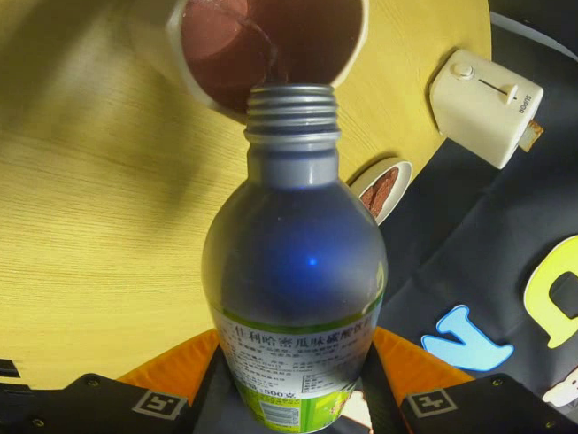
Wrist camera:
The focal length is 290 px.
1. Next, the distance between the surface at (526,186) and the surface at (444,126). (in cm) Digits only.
31.0
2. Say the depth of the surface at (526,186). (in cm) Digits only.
53.0
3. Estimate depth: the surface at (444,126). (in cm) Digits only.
47.2
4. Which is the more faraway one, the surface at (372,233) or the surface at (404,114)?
surface at (404,114)
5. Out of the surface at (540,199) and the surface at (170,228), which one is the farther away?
surface at (540,199)
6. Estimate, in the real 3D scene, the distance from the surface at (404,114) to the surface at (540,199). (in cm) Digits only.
45.4
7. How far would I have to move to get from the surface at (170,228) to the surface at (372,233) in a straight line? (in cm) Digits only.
27.7
